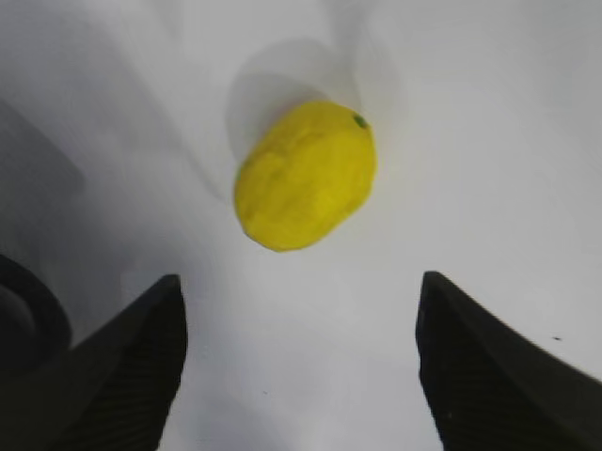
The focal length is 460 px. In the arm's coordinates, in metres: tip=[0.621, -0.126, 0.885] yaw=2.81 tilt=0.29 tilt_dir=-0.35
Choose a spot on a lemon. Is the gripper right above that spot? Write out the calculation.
Lemon: pixel (307, 176)
Where the gripper would land: (338, 219)
Gap right in the image ≈ -0.012 m
Gap up in the image ≈ 0.015 m
Image right, in the arm's axes = (cos(yaw), sin(yaw)) = (cos(2.81), sin(2.81)) = (-0.946, 0.326)
Image up, in the arm's axes = (-sin(yaw), cos(yaw)) = (-0.326, -0.946)
Move = gap right · image right + gap up · image up = -0.012 · (-0.946, 0.326) + 0.015 · (-0.326, -0.946) = (0.006, -0.018) m
Goal = tip + move = (0.621, -0.126) + (0.006, -0.018) = (0.627, -0.144) m
Distance to move = √(0.006² + (-0.018)²) = 0.019 m
Lined up (within 0.02 m)? 0.019 < 0.02, so yes
